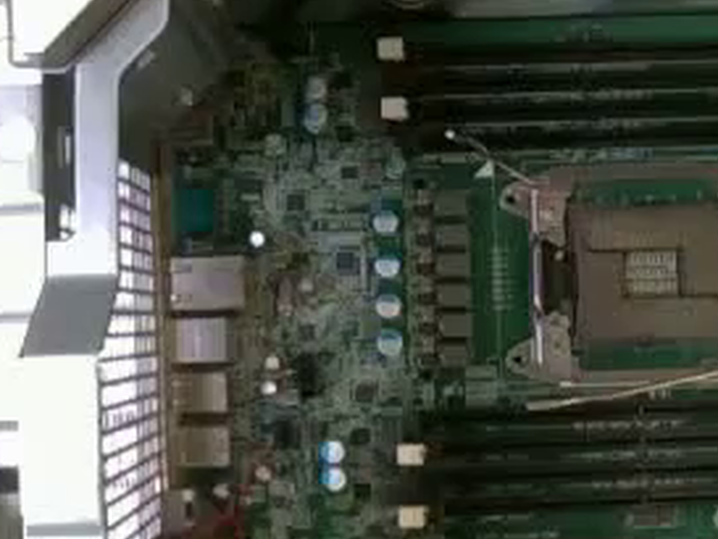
**Is the spot at pixel (98, 353) or the spot at pixel (156, 53) the nearer one?**
the spot at pixel (98, 353)

**What is the distance between the camera and the spot at pixel (106, 393)?**
about 22.7 centimeters

**Estimate how far from the lens the spot at pixel (527, 119) is.**
about 35.7 centimeters

**Report the depth value at the spot at pixel (156, 537).**
about 30.6 centimeters

**What is the true 3D distance from the spot at pixel (156, 537) to the spot at pixel (106, 393)?**
about 9.5 centimeters

**Tell me the distance between the camera and the spot at pixel (574, 222).**
about 35.4 centimeters

**If I'm looking through this camera, how far away is the spot at pixel (677, 151)?**
about 35.5 centimeters

